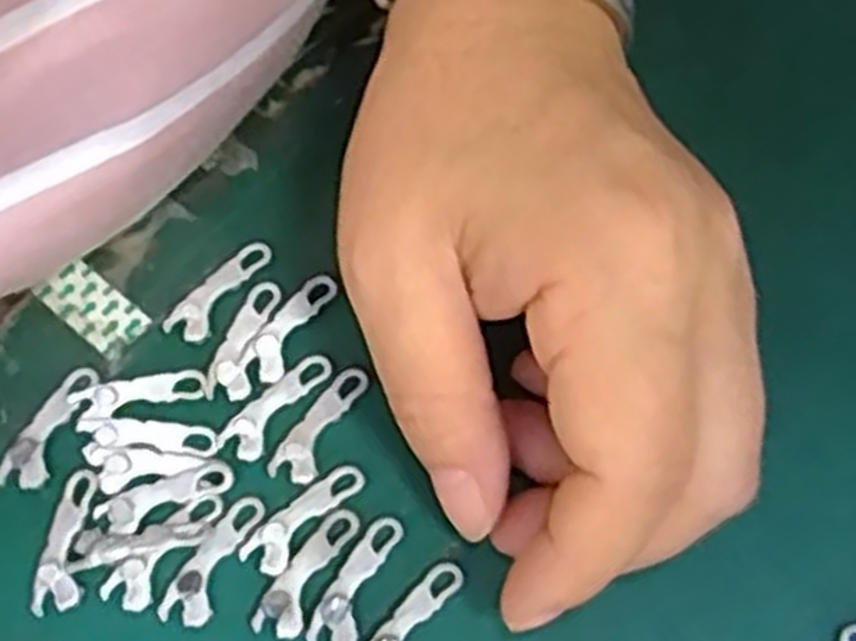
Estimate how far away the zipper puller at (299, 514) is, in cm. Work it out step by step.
Edges: (356, 468), (259, 569)
Actual span ≈ 2.8 cm
Apparent span = √((356 - 259)² + (569 - 468)²) = 140 px
Focal length ≈ 1070 px
Depth = focal length · actual span / apparent span = 1070 · 2.8 / 140 = 21.4 cm
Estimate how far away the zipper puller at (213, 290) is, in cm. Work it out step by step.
Edges: (264, 242), (183, 338)
Actual span ≈ 2.8 cm
Apparent span = √((264 - 183)² + (338 - 242)²) = 126 px
Depth = focal length · actual span / apparent span = 1070 · 2.8 / 126 = 23.8 cm
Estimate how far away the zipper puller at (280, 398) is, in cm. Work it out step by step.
Edges: (323, 356), (236, 456)
Actual span ≈ 2.8 cm
Apparent span = √((323 - 236)² + (456 - 356)²) = 133 px
Depth = focal length · actual span / apparent span = 1070 · 2.8 / 133 = 22.5 cm
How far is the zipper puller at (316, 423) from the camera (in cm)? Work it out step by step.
Edges: (357, 368), (291, 481)
Actual span ≈ 2.7 cm
Apparent span = √((357 - 291)² + (481 - 368)²) = 131 px
Depth = focal length · actual span / apparent span = 1070 · 2.7 / 131 = 22.1 cm
